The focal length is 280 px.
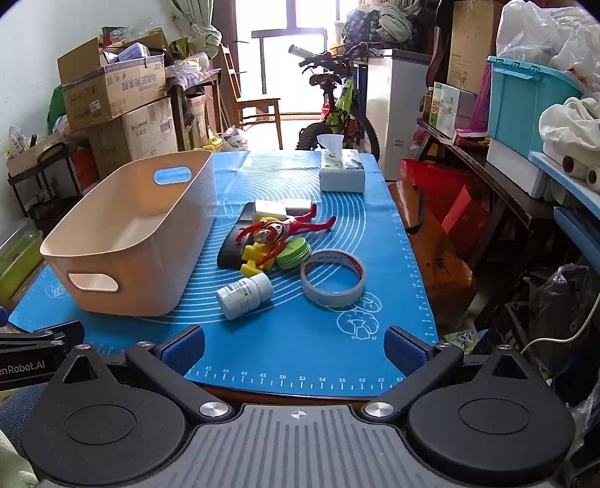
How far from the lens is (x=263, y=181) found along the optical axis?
601mm

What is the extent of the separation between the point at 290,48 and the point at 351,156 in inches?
44.98

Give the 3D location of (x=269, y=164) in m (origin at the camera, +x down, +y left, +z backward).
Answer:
(-0.252, 0.072, -0.674)

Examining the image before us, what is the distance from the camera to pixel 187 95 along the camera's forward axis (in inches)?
56.93

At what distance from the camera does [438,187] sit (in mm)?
1025

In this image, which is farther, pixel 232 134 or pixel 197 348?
pixel 232 134

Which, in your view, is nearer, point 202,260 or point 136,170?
point 202,260

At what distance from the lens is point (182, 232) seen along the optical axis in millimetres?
320

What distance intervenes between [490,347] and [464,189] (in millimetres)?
527

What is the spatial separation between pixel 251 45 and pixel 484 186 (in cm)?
287.1

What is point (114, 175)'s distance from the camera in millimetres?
413

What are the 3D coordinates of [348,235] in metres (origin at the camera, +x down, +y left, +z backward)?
(-0.046, -0.079, -0.435)

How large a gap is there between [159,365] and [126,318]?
0.302m

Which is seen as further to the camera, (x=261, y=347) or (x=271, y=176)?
(x=271, y=176)

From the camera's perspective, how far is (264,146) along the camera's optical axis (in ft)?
6.995

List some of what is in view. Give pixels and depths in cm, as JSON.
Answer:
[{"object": "blue mat", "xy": [293, 345], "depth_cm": 29.0}, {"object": "tissue box", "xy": [342, 171], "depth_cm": 51.6}, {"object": "tape roll", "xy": [333, 282], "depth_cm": 35.9}, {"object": "green tin", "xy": [296, 251], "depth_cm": 35.4}, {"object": "bicycle", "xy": [338, 109], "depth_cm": 103.8}, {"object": "white pill bottle", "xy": [246, 295], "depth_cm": 30.4}]

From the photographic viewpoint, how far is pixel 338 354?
27.9 cm

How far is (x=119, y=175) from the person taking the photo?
1.404ft
